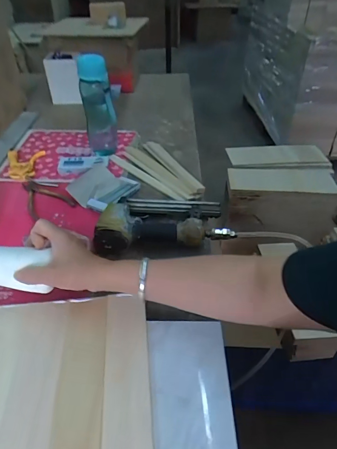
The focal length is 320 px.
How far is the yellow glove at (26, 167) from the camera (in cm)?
82.0
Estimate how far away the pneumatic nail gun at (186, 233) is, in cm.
62.3
